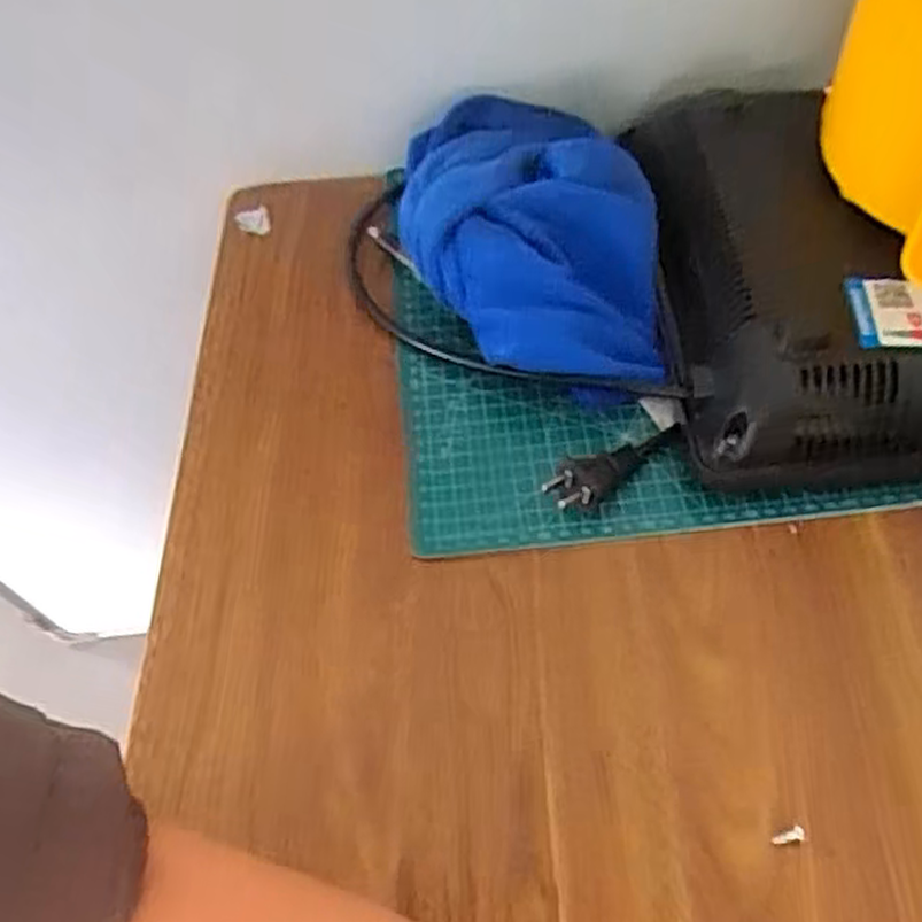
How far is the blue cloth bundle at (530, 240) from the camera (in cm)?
48.2
